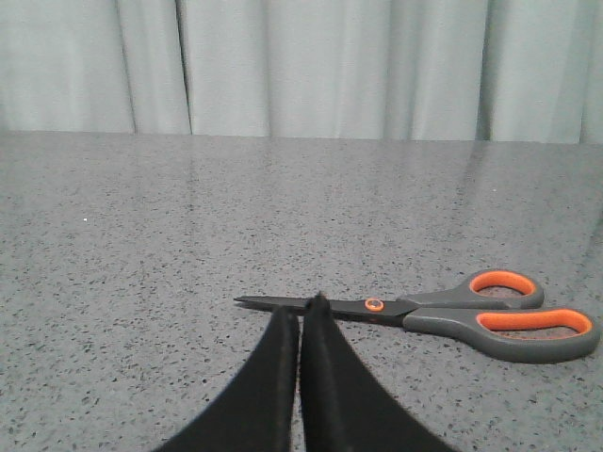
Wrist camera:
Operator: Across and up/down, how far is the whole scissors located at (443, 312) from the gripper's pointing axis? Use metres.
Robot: right 0.081 meters, down 0.075 meters
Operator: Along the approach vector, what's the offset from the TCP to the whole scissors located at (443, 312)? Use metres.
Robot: about 0.126 meters
